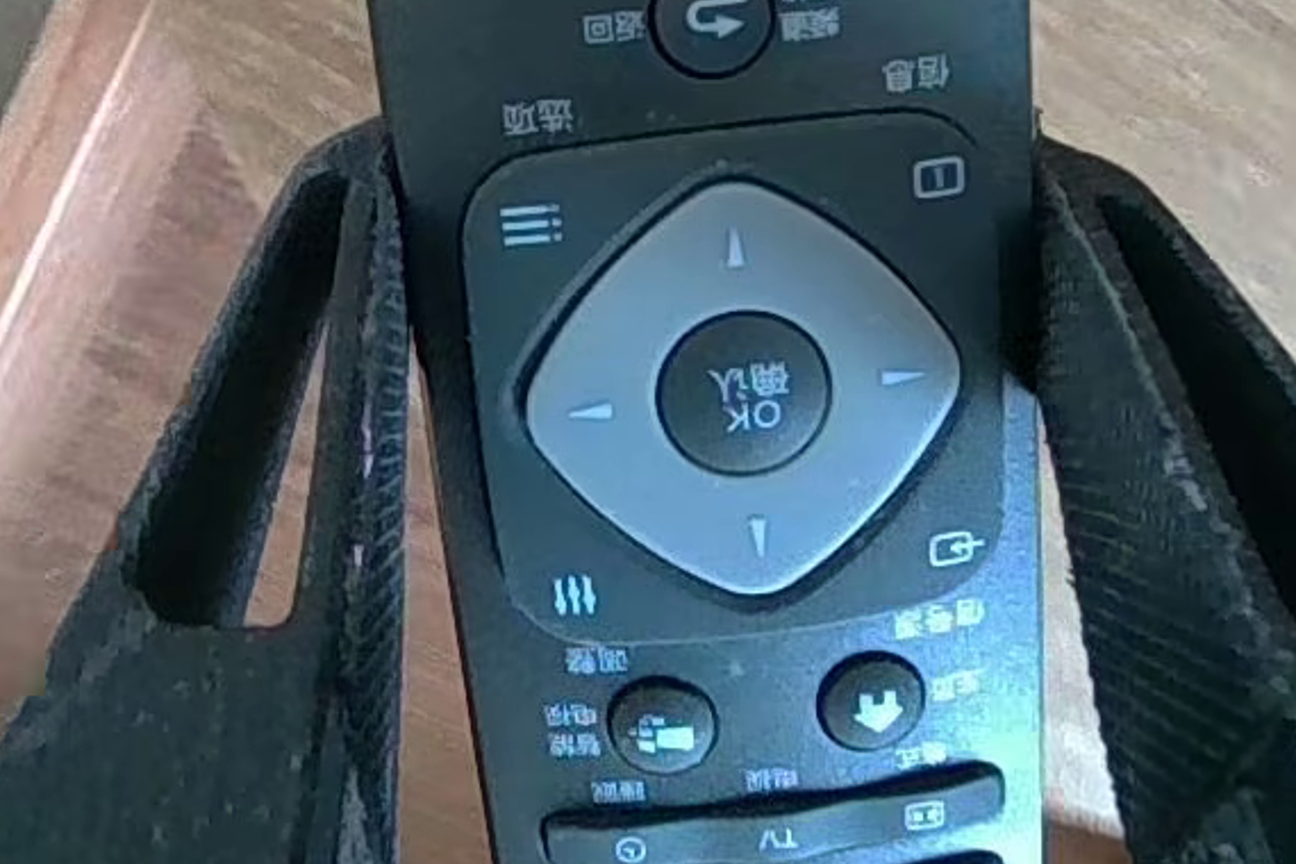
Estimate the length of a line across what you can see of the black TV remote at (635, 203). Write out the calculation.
Real size ≈ 4.8 cm
Endpoints: (404, 212), (1031, 188)
Size in pixels = √((1031 - 404)² + (212 - 188)²) = 627 px
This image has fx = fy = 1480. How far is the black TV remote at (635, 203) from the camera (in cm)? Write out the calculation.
Depth = focal length × real size / size in pixels = 1480 × 4.8 / 627 = 11.3 cm
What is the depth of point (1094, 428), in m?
0.101
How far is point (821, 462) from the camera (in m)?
0.113
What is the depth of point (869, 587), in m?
0.117
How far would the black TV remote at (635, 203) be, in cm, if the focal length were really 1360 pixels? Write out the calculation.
Depth = focal length × real size / size in pixels = 1360 × 4.8 / 627 = 10.4 cm
